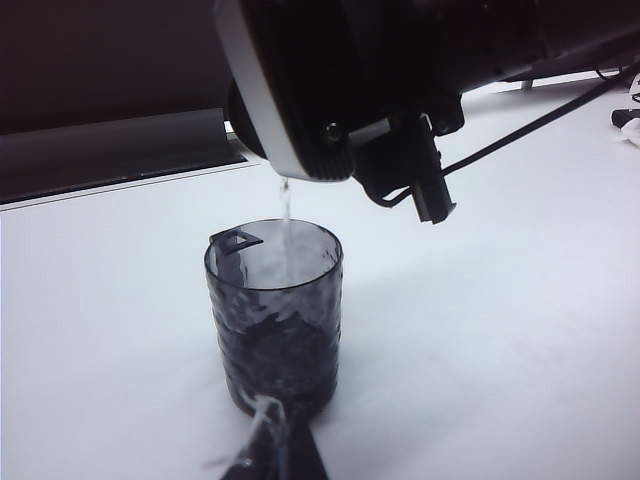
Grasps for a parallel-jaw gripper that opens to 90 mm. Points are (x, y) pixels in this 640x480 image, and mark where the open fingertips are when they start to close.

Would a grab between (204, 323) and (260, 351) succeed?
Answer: No

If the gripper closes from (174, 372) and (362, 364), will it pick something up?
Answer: No

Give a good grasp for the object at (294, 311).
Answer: [[198, 299], [352, 286]]

